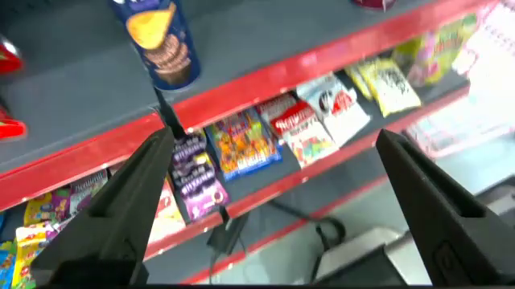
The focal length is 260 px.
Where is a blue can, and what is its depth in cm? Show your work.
Position in the image: (153, 19)
Opposite edges: (137, 49), (185, 23)
Size in pixels = √((185 − 137)² + (49 − 23)²) = 55 px
Physical size ≈ 5.6 cm
Depth = focal length × physical size / size in pixels = 260 × 5.6 / 55 = 26.5 cm
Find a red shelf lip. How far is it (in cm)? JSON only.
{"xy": [276, 79], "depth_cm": 34.2}
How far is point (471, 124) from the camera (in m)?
1.375
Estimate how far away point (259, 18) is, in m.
0.380
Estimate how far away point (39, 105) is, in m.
0.324
